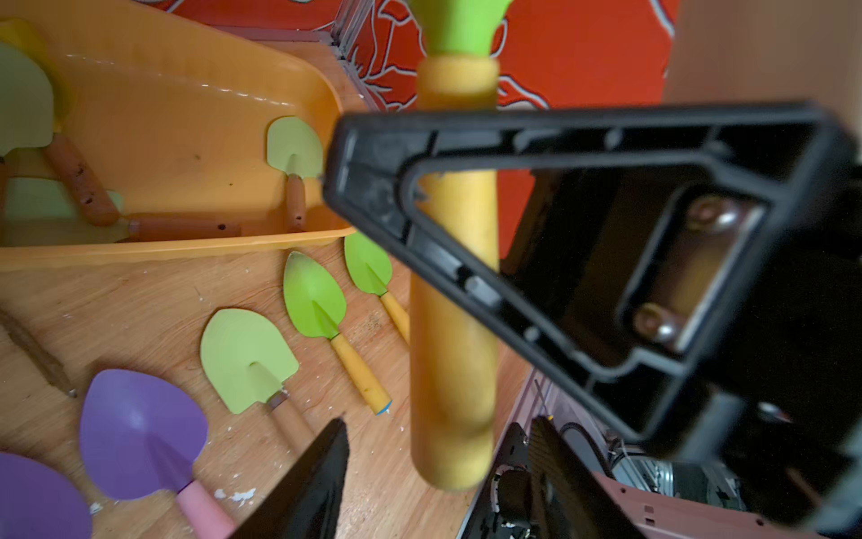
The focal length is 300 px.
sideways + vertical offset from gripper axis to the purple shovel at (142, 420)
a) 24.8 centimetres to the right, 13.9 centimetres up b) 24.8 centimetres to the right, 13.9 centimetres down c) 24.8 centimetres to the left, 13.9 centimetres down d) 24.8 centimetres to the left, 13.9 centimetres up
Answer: c) 24.8 centimetres to the left, 13.9 centimetres down
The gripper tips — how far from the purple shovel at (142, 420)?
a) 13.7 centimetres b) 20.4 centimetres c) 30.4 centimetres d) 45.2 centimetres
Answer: c) 30.4 centimetres
